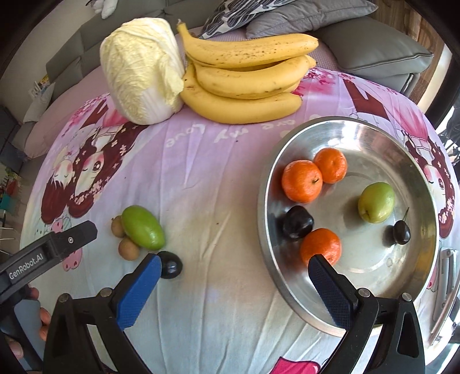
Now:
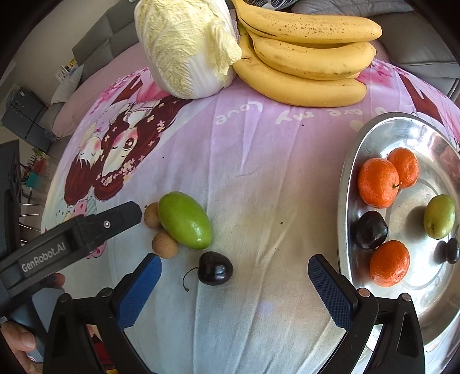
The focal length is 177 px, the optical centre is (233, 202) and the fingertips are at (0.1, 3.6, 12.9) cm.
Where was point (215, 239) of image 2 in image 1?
[167, 241]
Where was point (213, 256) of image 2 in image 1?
[166, 254]
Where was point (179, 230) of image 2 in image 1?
[139, 236]
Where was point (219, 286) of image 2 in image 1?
[173, 280]
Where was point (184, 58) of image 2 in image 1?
[139, 92]
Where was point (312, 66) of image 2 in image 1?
[244, 89]
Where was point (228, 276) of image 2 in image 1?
[178, 269]
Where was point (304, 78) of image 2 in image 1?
[240, 99]
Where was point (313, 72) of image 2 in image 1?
[245, 94]
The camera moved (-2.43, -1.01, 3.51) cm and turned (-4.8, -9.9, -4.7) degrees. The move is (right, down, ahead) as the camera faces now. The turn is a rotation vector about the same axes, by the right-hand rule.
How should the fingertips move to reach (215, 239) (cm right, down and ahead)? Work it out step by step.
Same point in image 1: (167, 241)
Lens distortion: too large to triangulate
Estimated depth ≈ 14.6 cm
Right of the camera = (x − centre x) × depth ÷ focal length = (215 − 233) × 14.6 ÷ 177 = -1.5 cm
Down from the camera = (y − centre y) × depth ÷ focal length = (239 − 202) × 14.6 ÷ 177 = 3.1 cm
From the fingertips = (right, down, depth) − fingertips = (-1.5, 3.1, 14.6) − (0.1, 3.6, 12.9) = (-1.6, -0.5, 1.7) cm
If I closed now, would that point be between the fingertips? no
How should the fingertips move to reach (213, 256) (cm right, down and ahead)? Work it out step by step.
Same point in image 1: (166, 254)
Lens distortion: too large to triangulate
Estimated depth ≈ 13.0 cm
Right of the camera = (x − centre x) × depth ÷ focal length = (213 − 233) × 13.0 ÷ 177 = -1.5 cm
Down from the camera = (y − centre y) × depth ÷ focal length = (256 − 202) × 13.0 ÷ 177 = 4.0 cm
From the fingertips = (right, down, depth) − fingertips = (-1.5, 4.0, 13.0) − (0.1, 3.6, 12.9) = (-1.6, 0.4, 0.1) cm
If I closed now, would that point be between the fingertips? yes
